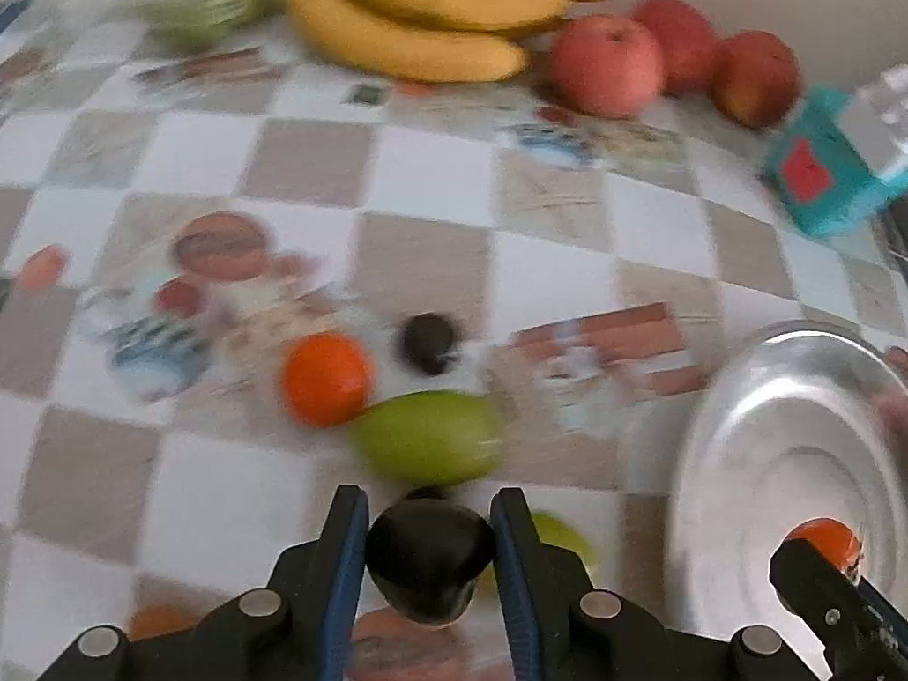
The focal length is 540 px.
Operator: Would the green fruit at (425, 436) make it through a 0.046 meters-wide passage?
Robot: Yes
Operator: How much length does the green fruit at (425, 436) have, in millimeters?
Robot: Roughly 55 millimeters at its longest.
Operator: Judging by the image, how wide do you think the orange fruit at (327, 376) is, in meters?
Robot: Close to 0.036 meters.
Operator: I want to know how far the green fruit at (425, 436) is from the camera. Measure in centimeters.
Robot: Its depth is about 19.3 centimeters.
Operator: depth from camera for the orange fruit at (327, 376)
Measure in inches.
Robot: Looks like 7.9 inches.
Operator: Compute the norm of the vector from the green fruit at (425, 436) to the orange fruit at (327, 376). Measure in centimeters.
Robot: The distance is about 4.3 centimeters.
